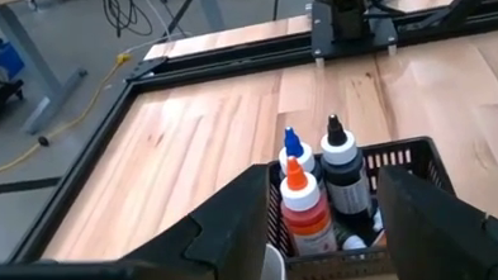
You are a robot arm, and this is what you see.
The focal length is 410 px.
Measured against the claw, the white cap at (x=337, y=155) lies right.
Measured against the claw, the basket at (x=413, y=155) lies right.
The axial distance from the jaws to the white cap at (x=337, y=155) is 191 millimeters.
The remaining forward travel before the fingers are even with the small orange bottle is 157 millimeters.
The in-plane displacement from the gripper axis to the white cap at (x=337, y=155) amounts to 27 millimeters to the right and 82 millimeters down.
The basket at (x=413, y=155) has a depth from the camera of 370 millimeters.
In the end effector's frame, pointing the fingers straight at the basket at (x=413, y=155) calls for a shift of 102 millimeters to the right and 105 millimeters down.
